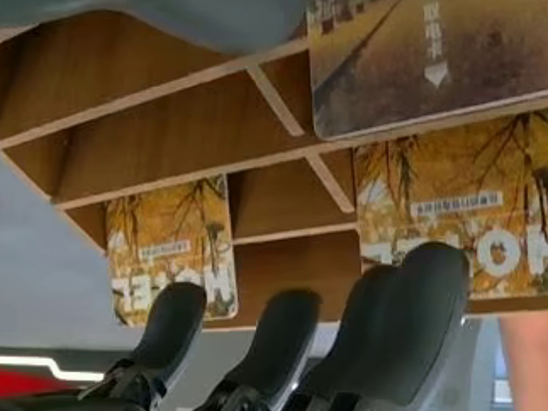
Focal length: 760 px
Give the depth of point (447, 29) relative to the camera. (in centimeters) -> About 13.5cm.
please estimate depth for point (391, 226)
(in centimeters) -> About 18.9cm.
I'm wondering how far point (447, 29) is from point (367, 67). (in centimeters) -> About 1.7cm.
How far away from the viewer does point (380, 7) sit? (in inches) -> About 5.6in.
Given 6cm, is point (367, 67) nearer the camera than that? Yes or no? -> No.
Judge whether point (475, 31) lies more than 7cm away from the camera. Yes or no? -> Yes.
